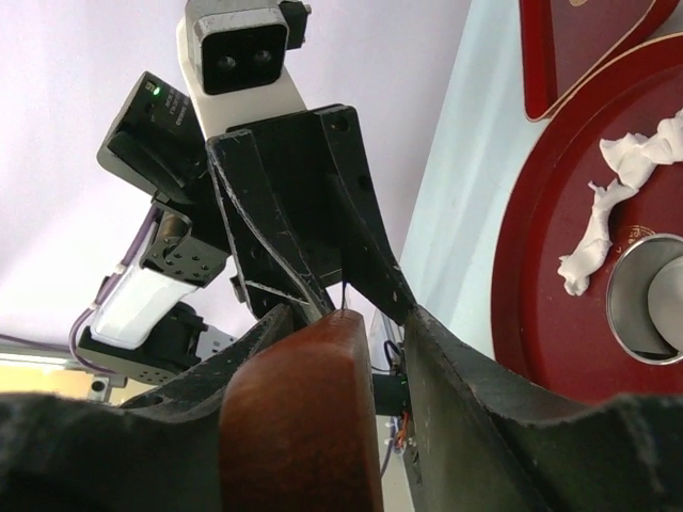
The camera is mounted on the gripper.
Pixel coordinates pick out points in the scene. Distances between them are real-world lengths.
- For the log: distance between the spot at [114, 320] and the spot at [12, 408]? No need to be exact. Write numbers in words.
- four hundred eighty-five millimetres
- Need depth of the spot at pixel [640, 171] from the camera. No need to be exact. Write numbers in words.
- two hundred ninety-nine millimetres
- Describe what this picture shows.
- A gripper holds a smooth reddish-brown object in the foreground, with another robot arm behind it and a red tray holding crumpled white pieces and a metal container on the right.
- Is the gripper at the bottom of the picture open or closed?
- Closed around a brown object
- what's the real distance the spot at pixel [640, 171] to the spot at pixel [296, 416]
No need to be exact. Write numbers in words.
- three hundred seventeen millimetres
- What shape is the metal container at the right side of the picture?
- Round, like a cylinder
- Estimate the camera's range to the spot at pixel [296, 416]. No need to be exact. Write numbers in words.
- seventy-two millimetres
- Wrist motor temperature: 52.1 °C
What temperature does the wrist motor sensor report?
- The wrist motor temperature is 52.1 °C.
